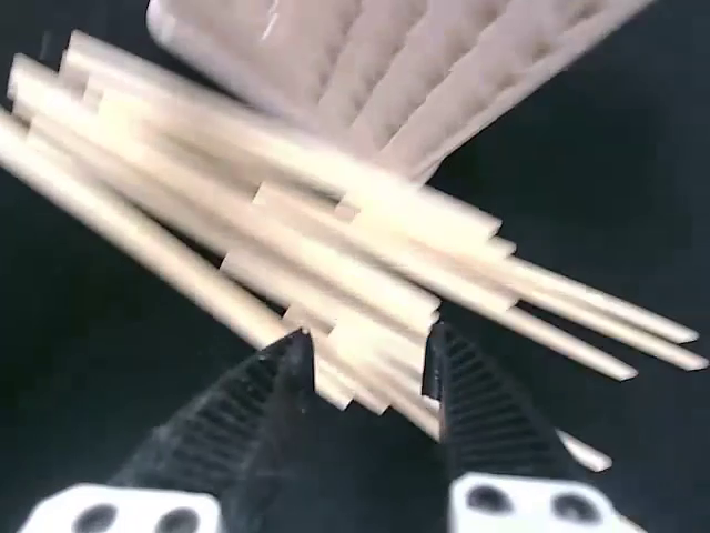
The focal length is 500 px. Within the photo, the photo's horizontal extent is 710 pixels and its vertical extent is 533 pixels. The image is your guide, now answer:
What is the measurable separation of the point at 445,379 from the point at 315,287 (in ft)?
0.352

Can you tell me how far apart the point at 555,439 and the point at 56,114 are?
203 mm

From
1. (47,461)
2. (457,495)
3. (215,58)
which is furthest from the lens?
(215,58)

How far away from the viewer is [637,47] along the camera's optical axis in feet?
0.909

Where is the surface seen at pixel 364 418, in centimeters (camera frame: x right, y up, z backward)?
(0.6, -6.5, -20.6)

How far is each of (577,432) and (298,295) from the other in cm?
14.1

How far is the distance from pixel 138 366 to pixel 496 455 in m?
0.144

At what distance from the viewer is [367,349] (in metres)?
0.209

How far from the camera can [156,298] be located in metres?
0.192

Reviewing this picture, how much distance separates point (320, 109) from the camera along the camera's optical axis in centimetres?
22.0

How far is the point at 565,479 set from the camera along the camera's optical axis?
0.080 m

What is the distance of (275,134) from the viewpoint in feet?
0.699

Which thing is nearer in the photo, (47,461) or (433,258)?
(47,461)

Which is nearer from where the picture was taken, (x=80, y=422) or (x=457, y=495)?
(x=457, y=495)

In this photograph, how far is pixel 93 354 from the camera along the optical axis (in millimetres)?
183

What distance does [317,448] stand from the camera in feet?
0.655

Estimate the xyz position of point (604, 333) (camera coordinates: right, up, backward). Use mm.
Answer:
(121, -35, -241)

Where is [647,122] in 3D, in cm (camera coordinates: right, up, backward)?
(15.9, 7.3, -27.0)

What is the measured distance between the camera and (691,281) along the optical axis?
0.849ft

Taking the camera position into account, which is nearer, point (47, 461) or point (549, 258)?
point (47, 461)

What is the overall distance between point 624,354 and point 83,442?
0.769 ft

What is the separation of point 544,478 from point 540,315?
16.4 centimetres

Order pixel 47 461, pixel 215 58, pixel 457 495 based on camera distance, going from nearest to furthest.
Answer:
pixel 457 495, pixel 47 461, pixel 215 58
